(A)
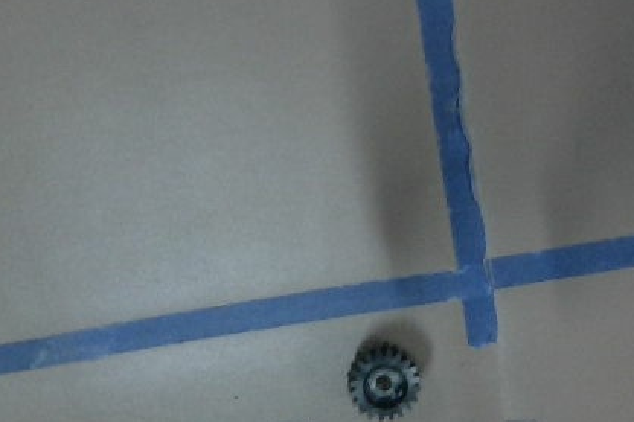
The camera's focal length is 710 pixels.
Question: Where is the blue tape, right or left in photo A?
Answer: right

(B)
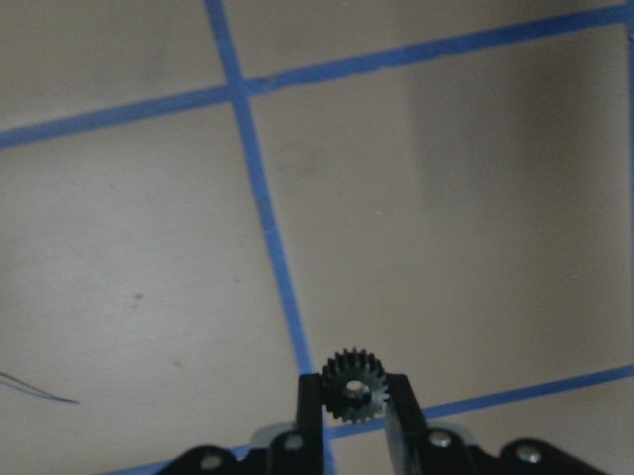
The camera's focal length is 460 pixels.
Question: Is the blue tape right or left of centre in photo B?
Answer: right

